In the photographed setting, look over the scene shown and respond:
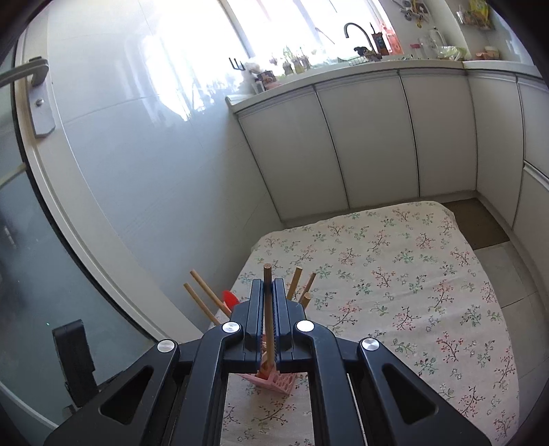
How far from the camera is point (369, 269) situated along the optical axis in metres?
0.426

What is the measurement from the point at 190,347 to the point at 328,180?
3.377 feet

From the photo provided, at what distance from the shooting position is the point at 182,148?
59.5cm

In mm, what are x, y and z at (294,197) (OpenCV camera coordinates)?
(144, -184, 1114)

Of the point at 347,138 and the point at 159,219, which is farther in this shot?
the point at 347,138

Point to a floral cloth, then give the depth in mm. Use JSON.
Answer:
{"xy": [395, 274], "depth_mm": 381}

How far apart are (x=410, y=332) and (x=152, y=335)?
442 mm

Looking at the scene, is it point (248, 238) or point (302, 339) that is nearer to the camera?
point (302, 339)

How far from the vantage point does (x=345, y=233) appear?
55.0 cm

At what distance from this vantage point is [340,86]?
70.7 centimetres

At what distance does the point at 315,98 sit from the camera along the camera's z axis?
0.775 meters

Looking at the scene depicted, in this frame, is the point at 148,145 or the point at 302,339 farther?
the point at 148,145

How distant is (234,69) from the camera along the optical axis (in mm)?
968

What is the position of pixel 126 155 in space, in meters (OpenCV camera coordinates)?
(-0.351, -0.188, 0.411)

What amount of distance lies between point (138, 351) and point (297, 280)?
30.6 cm

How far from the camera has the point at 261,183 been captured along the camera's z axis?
1077mm

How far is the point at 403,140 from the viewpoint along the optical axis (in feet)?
2.476

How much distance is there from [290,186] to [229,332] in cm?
105.3
